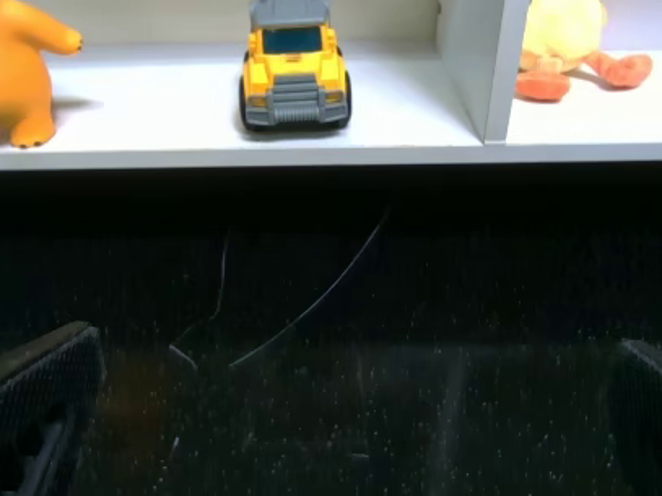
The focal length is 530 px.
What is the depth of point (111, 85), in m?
0.38
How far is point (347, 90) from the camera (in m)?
0.29
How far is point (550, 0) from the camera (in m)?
0.33
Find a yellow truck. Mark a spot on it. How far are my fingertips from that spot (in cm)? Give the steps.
Where the fingertips would meet: at (328, 399), depth ~ 9.6 cm
Yellow truck: at (296, 90), depth ~ 28.2 cm
Ahead = object depth - fingertip depth = 28.2 - 9.6 = 18.6 cm
Right of the fingertips ~ -1.6 cm
Down from the fingertips ~ -9.7 cm
Straight-line distance = sqrt(ahead**2 + right**2 + down**2) = sqrt(18.6**2 + (-1.6)**2 + (-9.7)**2) = 21.0 cm
